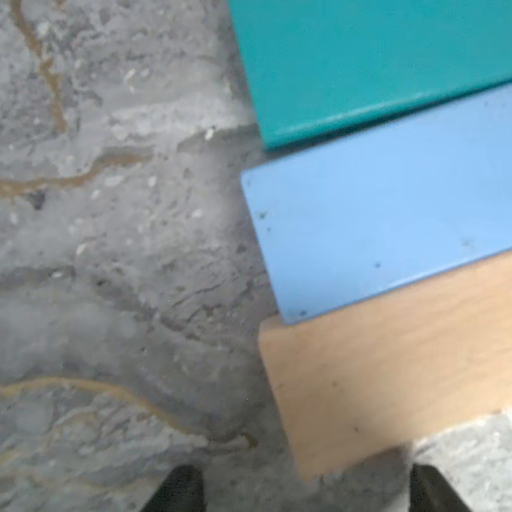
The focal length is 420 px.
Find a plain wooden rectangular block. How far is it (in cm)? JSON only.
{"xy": [423, 358], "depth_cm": 8.3}
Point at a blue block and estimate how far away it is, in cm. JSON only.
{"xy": [439, 188], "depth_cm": 7.9}
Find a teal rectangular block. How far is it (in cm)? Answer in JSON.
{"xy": [381, 24], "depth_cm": 7.6}
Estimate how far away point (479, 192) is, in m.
0.080
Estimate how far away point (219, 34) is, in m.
0.088
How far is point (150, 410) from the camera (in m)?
0.095
